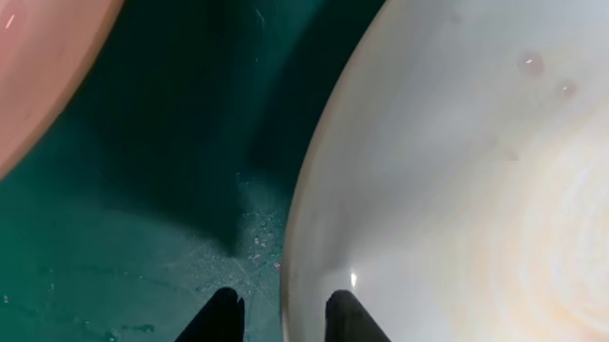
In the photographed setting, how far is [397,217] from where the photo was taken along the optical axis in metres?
0.105

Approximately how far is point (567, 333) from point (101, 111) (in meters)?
0.122

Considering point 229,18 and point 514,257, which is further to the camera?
point 514,257

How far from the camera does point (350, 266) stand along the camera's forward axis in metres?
0.108

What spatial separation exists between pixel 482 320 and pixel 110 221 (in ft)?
0.295

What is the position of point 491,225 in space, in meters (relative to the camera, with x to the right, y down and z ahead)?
(0.041, 0.012, 0.107)

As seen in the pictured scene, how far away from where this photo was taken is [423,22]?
3.54 inches

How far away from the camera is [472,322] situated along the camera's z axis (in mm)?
117

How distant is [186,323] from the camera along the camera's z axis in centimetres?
11.6

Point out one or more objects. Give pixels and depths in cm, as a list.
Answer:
- tray floor (109,217): 10.3 cm

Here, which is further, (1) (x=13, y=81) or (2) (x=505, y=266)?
(2) (x=505, y=266)

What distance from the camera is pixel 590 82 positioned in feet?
0.318

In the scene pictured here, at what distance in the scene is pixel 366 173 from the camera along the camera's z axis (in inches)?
3.95

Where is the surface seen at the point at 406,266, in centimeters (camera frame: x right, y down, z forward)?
(2.3, 2.1, 11.0)

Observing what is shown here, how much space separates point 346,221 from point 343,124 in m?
0.022

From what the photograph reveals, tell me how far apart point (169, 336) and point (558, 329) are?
9.6cm

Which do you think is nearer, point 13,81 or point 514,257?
point 13,81

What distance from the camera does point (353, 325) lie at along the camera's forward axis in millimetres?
78
